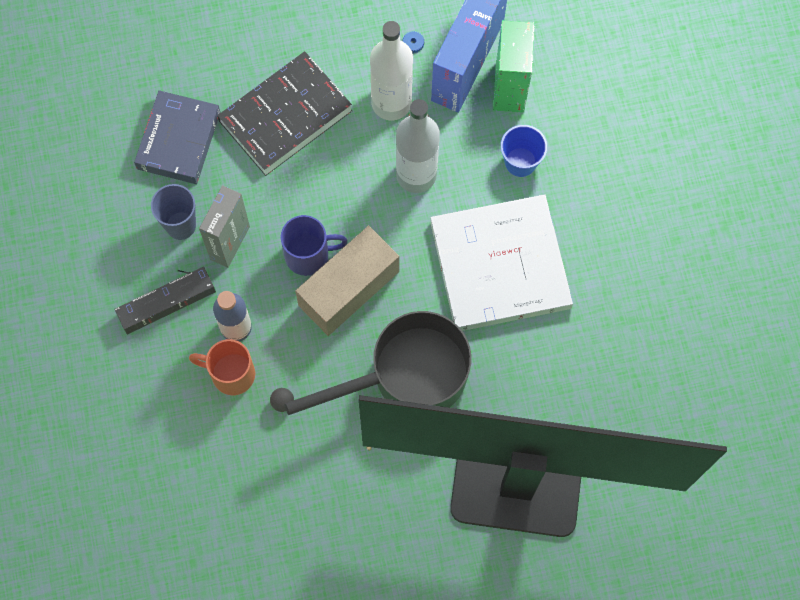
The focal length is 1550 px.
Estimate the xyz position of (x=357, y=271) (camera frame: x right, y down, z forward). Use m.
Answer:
(-0.075, -0.050, 2.736)

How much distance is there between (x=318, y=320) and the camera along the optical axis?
275.7 centimetres

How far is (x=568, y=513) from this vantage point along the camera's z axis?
269.6 cm

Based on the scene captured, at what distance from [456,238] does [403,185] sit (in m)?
0.146

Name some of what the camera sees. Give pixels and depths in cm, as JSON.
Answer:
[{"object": "ball", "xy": [280, 398], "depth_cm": 272.0}, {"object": "gear", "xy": [415, 38], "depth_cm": 295.6}]

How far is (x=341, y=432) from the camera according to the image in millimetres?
2746

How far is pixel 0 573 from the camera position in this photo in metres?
2.671

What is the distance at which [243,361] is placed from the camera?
2779 mm

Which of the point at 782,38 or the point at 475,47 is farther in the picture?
the point at 782,38

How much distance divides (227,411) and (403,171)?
53.2cm

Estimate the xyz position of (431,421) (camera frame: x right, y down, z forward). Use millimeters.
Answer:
(47, 183, 2336)

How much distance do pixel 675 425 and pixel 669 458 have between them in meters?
0.414

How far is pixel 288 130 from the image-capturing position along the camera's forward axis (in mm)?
2880

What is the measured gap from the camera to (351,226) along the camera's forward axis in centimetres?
285.9

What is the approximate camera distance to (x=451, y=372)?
2.775m

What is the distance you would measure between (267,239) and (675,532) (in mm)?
899

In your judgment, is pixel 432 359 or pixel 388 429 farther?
pixel 432 359
